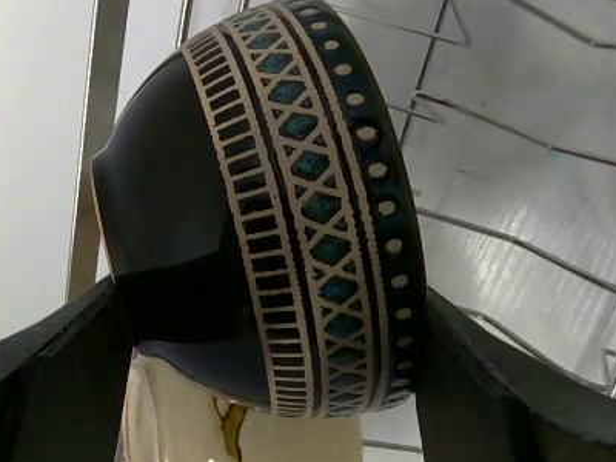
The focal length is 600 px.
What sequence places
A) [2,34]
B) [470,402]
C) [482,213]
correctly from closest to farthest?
[470,402] < [482,213] < [2,34]

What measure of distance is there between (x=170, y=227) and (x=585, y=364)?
0.208m

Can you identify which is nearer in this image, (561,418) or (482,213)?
(561,418)

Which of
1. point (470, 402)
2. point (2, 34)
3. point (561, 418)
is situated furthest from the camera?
point (2, 34)

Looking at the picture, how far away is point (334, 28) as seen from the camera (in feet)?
0.397

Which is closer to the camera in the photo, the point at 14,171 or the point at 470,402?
the point at 470,402

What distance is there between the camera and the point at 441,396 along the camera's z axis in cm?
11.2

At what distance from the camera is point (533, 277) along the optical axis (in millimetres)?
256

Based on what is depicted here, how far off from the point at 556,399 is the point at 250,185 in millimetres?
61

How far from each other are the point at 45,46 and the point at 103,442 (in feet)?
0.977

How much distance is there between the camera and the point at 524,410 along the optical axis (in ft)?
0.247

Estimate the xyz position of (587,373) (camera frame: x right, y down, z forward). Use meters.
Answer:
(0.119, 0.060, 0.256)

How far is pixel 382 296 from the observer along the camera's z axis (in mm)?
111

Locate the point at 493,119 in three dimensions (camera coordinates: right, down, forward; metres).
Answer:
(0.076, -0.046, 0.246)

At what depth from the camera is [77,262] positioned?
8.54 inches

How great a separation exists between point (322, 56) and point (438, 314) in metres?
0.056

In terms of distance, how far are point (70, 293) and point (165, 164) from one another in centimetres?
12.3

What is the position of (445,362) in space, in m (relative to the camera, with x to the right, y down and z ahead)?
(0.025, 0.023, 0.108)

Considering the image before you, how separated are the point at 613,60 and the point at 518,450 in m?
0.195

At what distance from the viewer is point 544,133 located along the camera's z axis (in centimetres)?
23.9

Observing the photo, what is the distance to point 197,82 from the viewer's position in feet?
0.397

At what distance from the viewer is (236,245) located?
0.110 meters

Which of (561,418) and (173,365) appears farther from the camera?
(173,365)
